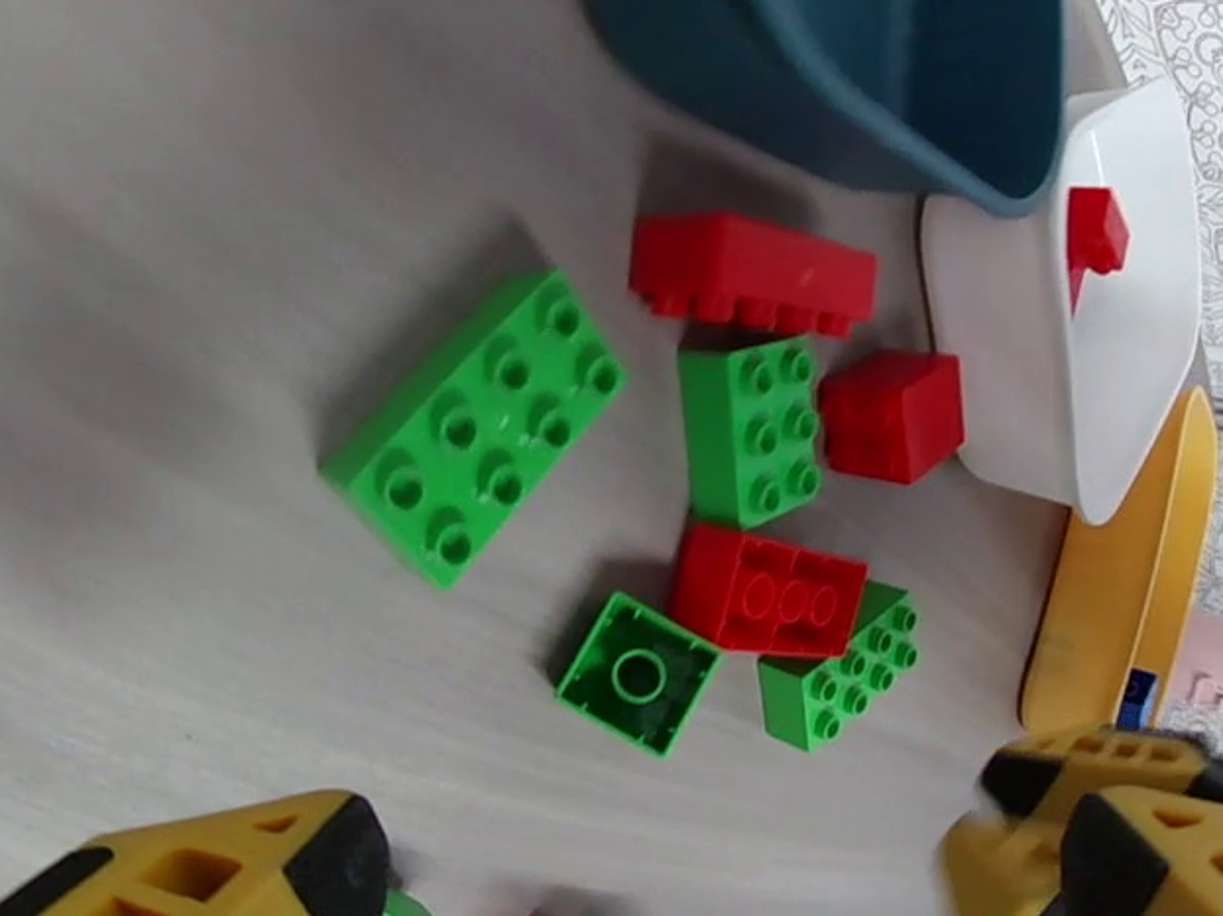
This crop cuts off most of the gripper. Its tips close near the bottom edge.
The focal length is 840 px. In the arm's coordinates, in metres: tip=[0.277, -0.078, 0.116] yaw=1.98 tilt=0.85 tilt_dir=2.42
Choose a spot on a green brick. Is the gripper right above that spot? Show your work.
Green brick: at (478, 423)
Spot straight below the gripper: (342, 630)
Gap right in the image ≈ 0.025 m
Gap up in the image ≈ 0.045 m
Image right, in the arm's axes = (cos(yaw), sin(yaw)) = (cos(1.98), sin(1.98)) = (-0.398, 0.917)
Image up, in the arm's axes = (-sin(yaw), cos(yaw)) = (-0.917, -0.398)
Move = gap right * image right + gap up * image up = 0.025 * (-0.398, 0.917) + 0.045 * (-0.917, -0.398) = (-0.051, 0.005) m
Target = tip + move = (0.277, -0.078) + (-0.051, 0.005) = (0.226, -0.073) m
Length of the move = sqrt((-0.051)^2 + 0.005^2) = 0.051 m
Lined up (within 0.02 m)? 0.051 >= 0.02, so no
